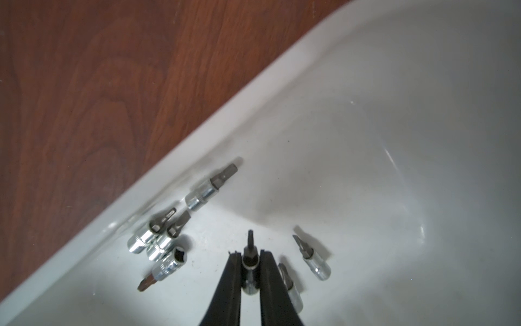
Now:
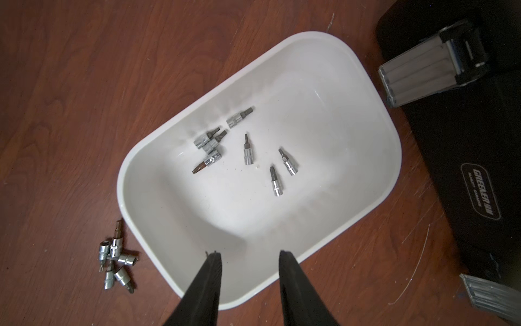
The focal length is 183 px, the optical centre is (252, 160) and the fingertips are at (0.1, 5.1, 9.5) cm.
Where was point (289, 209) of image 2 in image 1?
[312, 317]
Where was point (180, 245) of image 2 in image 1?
out of view
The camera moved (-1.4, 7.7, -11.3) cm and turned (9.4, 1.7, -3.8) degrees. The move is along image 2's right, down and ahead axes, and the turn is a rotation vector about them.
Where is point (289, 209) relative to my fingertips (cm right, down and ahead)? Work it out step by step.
In image 1: (312, 317)
Lens distortion: small
Corrected for the turn = (312, 317) rotated by (-9.4, -1.7, 3.8) degrees = (303, 381)
Shift in y = 381 - 209 = 172 px
Pixels from centre = 381 - 160 = 221 px
Depth = (focal length * move down - pixels from centre * move ahead) / shift = (183 * 7.7 - 221 * (-11.3)) / 172 = (1409.1 - (-2497.3)) / 172 = 3906.4 / 172 = 22.7 cm
Right of the camera ≈ 4.7 cm
Down from the camera ≈ 5.7 cm
From the fingertips = (right, down, depth) - fingertips = (4.7, 5.7, 22.7) - (0.1, 5.1, 9.5) = (4.6, 0.6, 13.2) cm
Would closing now pinch that exact spot? no
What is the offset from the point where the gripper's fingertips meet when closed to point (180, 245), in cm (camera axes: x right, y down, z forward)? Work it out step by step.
In image 1: out of view, so can't triangulate
Depth by eye ≈ 19.5 cm
Right of the camera ≈ -7.6 cm
Down from the camera ≈ 8.4 cm
From the fingertips = (right, down, depth) - fingertips = (-7.6, 8.4, 19.5) - (0.1, 5.1, 9.5) = (-7.7, 3.3, 10.0) cm
Would closing now pinch that exact spot? no
